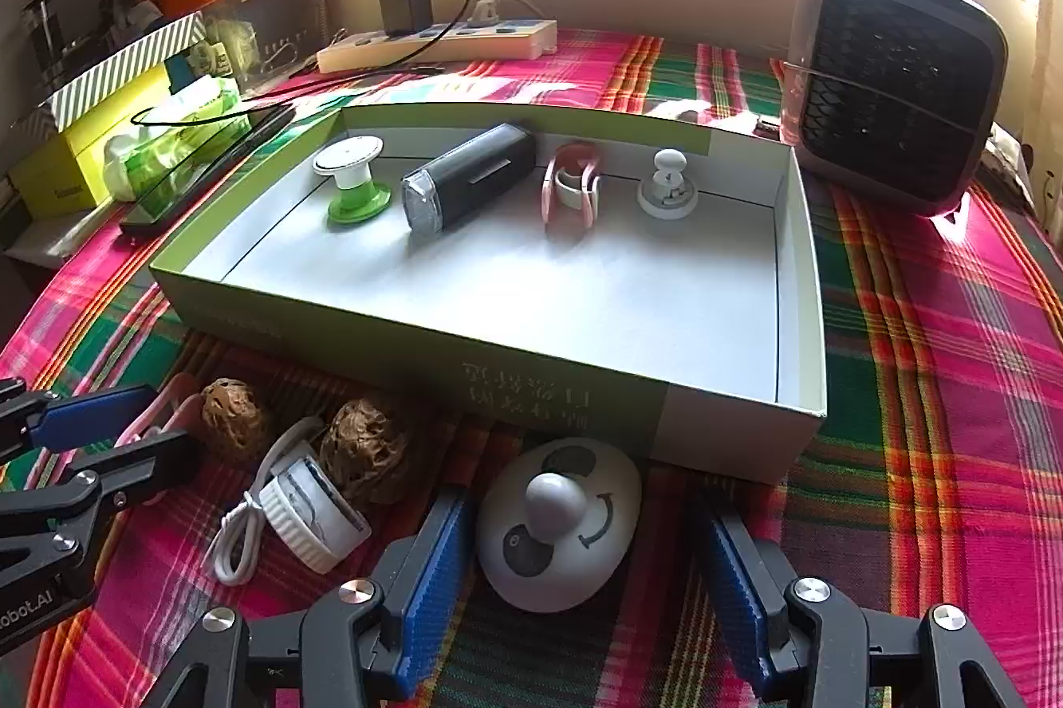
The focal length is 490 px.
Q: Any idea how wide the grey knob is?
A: roughly 1.3 centimeters
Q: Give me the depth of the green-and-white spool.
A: roughly 19.0 centimeters
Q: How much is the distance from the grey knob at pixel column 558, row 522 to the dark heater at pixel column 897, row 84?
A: roughly 24.2 centimeters
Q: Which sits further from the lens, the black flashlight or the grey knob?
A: the black flashlight
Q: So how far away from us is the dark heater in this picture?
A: roughly 16.9 centimeters
